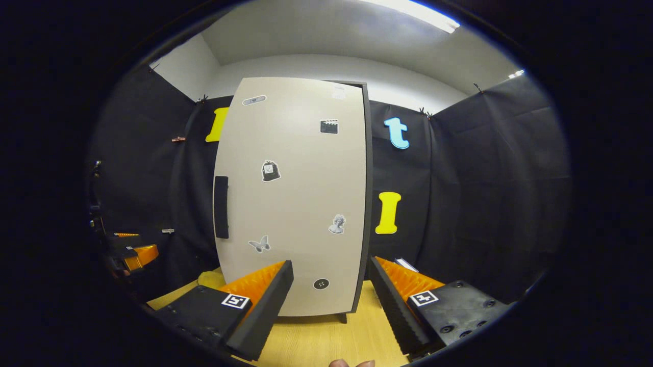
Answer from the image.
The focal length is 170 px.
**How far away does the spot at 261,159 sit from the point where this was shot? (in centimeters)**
34.0 centimeters

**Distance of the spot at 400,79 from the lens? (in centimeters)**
114.2 centimeters

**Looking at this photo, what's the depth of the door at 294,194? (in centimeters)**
35.6 centimeters

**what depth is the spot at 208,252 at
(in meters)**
0.697 meters

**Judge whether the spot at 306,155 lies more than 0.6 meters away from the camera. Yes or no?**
no

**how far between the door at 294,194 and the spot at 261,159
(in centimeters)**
11.6 centimeters

